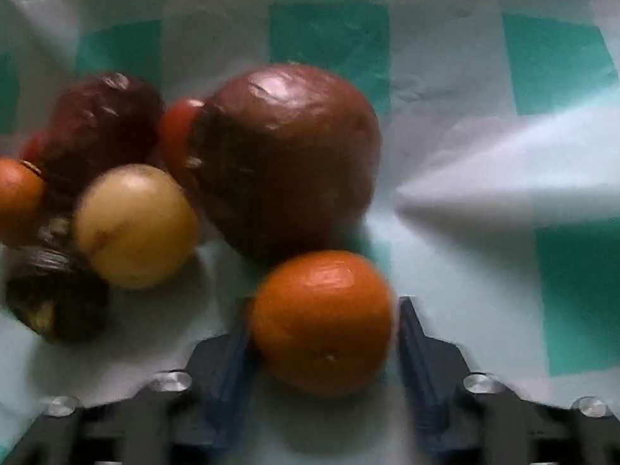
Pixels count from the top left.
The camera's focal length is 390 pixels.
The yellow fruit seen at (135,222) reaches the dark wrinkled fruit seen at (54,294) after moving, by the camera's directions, 27 millimeters to the left, 23 millimeters down and 12 millimeters back.
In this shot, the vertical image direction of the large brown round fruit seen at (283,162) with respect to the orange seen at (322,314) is up.
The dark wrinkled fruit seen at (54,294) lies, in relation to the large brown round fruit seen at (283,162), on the left side of it in the image.
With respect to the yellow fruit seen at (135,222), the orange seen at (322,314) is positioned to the right in the frame.
